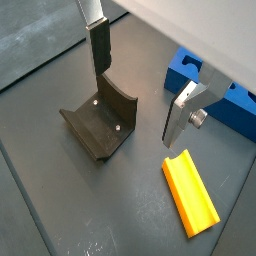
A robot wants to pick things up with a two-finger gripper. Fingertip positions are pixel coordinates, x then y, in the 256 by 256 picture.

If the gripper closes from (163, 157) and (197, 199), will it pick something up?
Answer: No

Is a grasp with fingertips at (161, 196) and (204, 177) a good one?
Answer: Yes

